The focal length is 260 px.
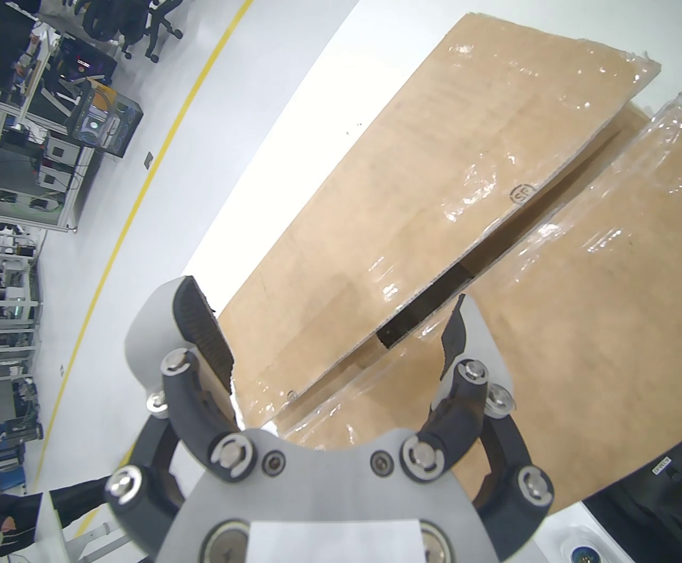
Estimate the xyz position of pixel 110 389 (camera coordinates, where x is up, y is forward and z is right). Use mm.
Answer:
(-893, 2047, -1881)

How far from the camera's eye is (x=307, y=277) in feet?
0.635

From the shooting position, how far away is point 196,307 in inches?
3.86

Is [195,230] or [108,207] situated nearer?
[195,230]

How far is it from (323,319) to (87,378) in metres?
3.297

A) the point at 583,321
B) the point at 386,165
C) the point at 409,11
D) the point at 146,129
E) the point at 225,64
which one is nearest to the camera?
the point at 583,321

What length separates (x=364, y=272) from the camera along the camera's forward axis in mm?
168

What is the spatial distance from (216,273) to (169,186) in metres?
1.709

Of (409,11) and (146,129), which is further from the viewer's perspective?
(146,129)

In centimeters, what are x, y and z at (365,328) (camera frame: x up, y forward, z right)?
(-2.9, 16.4, 2.1)

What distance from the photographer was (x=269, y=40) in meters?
1.384

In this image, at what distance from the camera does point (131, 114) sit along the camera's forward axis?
207.1cm

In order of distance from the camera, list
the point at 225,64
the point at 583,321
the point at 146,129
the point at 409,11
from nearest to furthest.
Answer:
the point at 583,321 → the point at 409,11 → the point at 225,64 → the point at 146,129

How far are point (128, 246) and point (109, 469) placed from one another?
6.301ft

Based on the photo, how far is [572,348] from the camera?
0.112 metres

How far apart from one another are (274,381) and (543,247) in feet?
0.635

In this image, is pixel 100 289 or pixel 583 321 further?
pixel 100 289

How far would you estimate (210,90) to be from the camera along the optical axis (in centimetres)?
162.4

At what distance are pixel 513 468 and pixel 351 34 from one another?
54.4 cm

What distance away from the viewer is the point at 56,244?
10.122ft

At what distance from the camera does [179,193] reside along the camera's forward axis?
66.93 inches

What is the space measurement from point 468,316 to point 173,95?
8.533 ft

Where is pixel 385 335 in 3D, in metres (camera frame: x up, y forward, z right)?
(-0.033, 0.164, 0.035)
